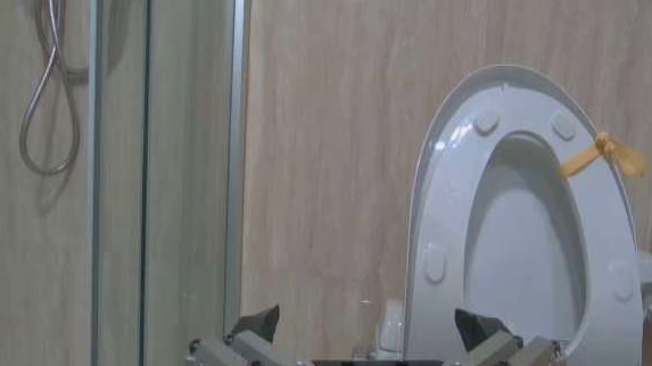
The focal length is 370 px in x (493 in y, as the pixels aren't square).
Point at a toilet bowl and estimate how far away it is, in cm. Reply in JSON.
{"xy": [521, 243], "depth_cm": 68.9}
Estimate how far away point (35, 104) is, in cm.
97.5
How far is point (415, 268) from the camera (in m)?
0.61
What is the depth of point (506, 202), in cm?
69.8
